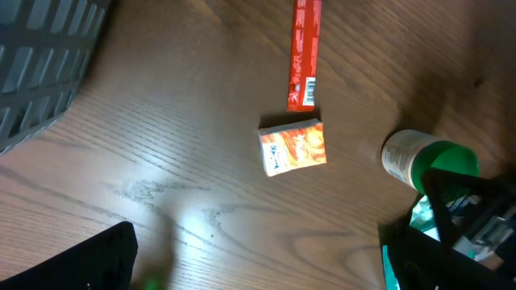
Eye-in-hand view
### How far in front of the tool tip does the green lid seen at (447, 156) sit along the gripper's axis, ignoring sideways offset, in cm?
17.0 centimetres

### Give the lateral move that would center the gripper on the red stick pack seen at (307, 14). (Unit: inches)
right by 2.0 inches

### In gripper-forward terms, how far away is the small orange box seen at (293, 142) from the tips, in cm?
19.6 centimetres

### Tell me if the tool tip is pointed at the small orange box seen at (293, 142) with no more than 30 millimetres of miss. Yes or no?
no

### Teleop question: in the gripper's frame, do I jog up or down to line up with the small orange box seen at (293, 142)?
down

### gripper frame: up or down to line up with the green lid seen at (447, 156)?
down

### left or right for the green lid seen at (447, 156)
right

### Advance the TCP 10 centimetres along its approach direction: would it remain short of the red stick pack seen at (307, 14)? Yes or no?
yes

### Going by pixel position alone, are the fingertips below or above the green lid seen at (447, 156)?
below

